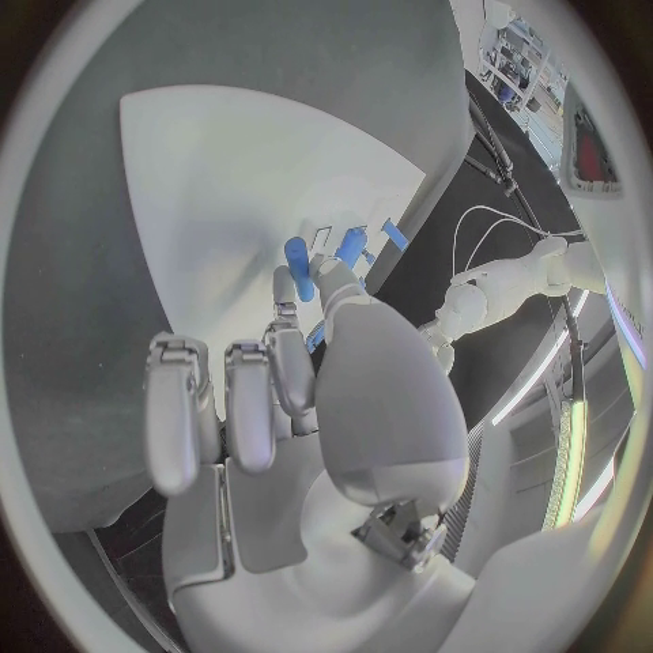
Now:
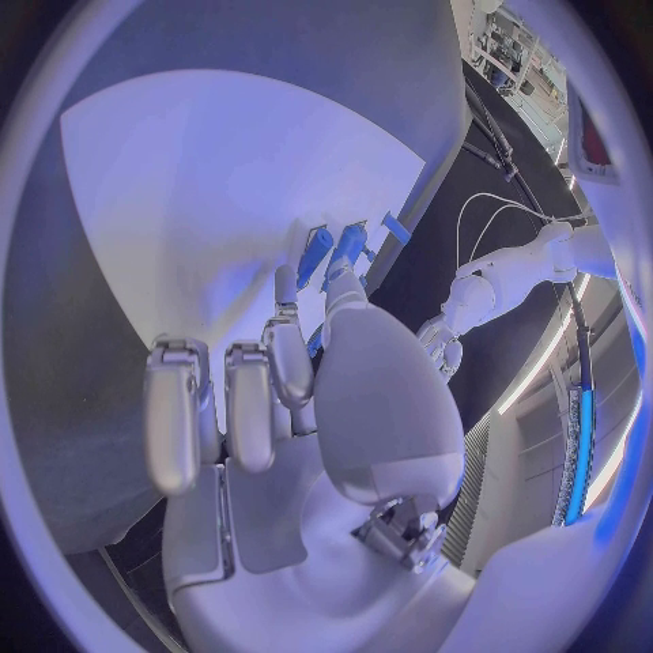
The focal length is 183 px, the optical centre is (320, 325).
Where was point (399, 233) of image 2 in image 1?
[398, 240]
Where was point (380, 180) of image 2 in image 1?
[381, 189]
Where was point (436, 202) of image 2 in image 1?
[435, 211]
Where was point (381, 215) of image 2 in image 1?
[381, 221]
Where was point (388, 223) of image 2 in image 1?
[388, 230]
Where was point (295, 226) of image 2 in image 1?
[304, 225]
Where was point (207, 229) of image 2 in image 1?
[233, 220]
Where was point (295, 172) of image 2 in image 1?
[309, 179]
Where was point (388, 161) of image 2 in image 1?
[389, 172]
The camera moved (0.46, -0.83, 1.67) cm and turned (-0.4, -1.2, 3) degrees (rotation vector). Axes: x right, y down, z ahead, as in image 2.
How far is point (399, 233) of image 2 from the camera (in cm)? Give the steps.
In image 1: (398, 240)
Lens distortion: too large to triangulate
Estimated depth ≈ 22.6 cm
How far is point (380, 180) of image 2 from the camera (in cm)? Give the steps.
In image 1: (381, 189)
Lens distortion: too large to triangulate
Estimated depth ≈ 16.7 cm
